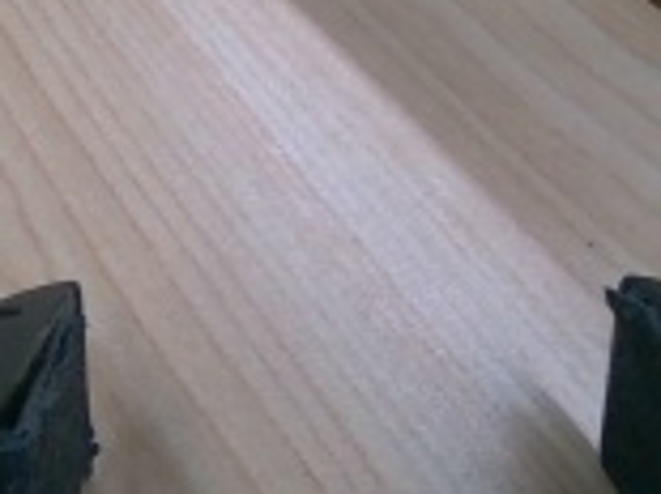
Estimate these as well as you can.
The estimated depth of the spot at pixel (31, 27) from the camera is 13.7 cm.
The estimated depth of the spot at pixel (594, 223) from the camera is 12.7 cm.
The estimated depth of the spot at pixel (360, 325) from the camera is 11.6 cm.
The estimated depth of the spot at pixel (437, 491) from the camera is 10.6 cm.
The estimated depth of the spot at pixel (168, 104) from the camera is 13.2 cm.
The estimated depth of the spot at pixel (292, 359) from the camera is 11.3 cm.
